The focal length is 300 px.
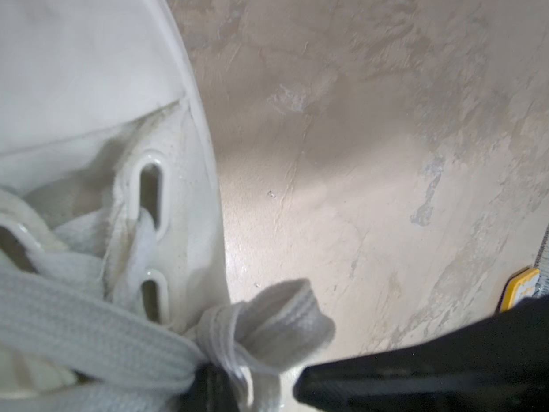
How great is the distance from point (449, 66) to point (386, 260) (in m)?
0.139

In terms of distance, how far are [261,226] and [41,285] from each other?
12.3 centimetres

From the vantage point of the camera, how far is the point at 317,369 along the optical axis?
3.50 inches

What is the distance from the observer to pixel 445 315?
38.2 centimetres

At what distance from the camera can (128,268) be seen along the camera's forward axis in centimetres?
6.9

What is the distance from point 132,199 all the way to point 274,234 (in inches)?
4.63

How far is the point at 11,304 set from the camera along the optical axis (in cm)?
5.5

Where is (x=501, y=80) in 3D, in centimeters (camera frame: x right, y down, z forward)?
(17.9, -9.5, 29.2)

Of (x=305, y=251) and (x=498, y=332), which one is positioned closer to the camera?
(x=498, y=332)

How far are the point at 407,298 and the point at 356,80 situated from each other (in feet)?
0.689

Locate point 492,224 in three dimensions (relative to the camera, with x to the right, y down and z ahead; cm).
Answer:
(23.0, 2.0, 38.0)

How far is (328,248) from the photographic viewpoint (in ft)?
0.708

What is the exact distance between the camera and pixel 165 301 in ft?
0.265

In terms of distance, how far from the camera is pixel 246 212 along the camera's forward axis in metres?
0.163

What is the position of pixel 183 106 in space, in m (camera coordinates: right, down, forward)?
(-0.026, -0.026, 0.081)

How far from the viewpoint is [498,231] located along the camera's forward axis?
15.64 inches

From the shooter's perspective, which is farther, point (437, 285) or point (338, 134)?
point (437, 285)

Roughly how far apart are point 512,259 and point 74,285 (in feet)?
1.725

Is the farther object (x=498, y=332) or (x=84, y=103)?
(x=498, y=332)

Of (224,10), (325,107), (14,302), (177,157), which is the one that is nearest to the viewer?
(14,302)

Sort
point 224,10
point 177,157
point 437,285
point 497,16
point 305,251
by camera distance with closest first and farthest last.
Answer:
point 177,157
point 224,10
point 305,251
point 497,16
point 437,285

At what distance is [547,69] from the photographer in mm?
337

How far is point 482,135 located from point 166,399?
12.68 inches
